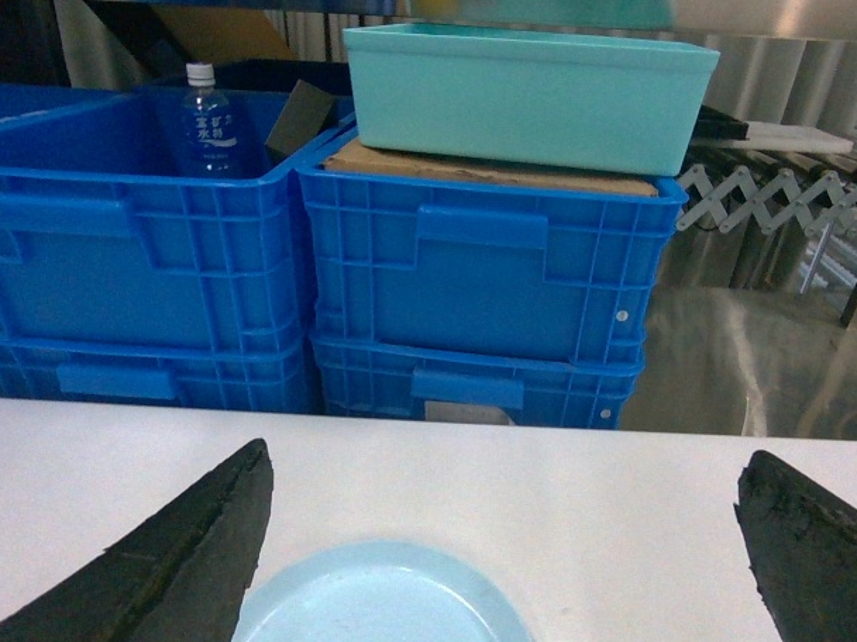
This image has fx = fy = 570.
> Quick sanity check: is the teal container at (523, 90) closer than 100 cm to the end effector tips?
Yes.
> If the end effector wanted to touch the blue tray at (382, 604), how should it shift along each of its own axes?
Left 5.5 cm, then down 25.1 cm, then forward 14.3 cm.
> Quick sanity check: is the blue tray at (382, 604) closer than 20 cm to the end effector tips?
No.
